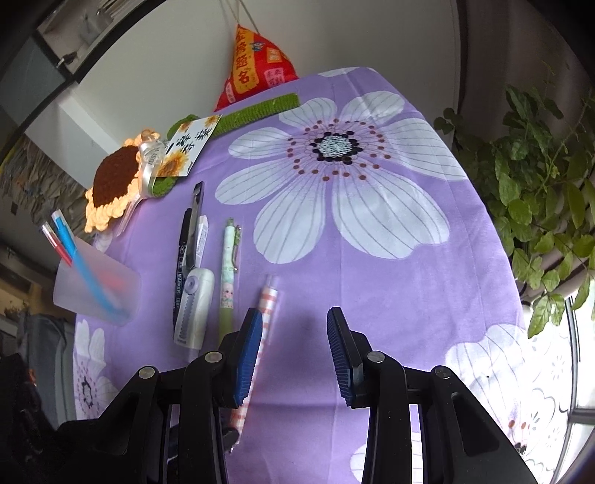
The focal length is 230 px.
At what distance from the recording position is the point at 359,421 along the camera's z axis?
0.11 meters

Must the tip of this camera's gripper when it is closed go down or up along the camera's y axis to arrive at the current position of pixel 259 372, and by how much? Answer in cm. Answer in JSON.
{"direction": "down", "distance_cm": 4.5}

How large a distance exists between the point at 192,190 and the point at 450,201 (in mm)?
274

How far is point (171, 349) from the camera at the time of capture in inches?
6.77

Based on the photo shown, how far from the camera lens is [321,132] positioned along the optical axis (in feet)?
0.72

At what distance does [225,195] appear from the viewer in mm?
228

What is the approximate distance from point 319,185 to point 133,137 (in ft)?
2.28

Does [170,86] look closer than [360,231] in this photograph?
No

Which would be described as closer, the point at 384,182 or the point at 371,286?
the point at 371,286

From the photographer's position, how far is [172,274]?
0.684 ft

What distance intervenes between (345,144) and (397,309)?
0.531 feet

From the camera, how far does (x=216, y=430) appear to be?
47 mm

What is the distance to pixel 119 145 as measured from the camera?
51.6cm

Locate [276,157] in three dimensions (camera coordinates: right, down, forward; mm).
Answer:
(-21, -102, 227)

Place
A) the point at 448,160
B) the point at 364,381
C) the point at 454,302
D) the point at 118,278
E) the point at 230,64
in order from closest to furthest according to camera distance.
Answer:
the point at 364,381 → the point at 454,302 → the point at 448,160 → the point at 118,278 → the point at 230,64

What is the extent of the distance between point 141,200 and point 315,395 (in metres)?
0.35

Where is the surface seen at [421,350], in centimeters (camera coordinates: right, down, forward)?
(7.6, 5.8, 11.5)

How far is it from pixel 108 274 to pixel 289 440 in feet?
0.73

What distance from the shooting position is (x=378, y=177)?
0.18 m

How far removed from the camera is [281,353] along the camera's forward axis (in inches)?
5.64

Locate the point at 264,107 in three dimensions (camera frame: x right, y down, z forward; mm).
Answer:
(-41, -195, 258)

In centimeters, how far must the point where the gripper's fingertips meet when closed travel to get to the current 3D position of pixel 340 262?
5.2

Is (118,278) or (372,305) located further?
(118,278)

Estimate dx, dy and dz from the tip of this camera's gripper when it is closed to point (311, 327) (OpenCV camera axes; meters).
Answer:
(0.010, 0.011, 0.015)

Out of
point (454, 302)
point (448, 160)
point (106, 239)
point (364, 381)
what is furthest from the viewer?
point (106, 239)

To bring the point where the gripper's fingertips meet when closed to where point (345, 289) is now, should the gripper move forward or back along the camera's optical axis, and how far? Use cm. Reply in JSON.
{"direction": "forward", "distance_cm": 1.9}

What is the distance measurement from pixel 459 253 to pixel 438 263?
19 millimetres
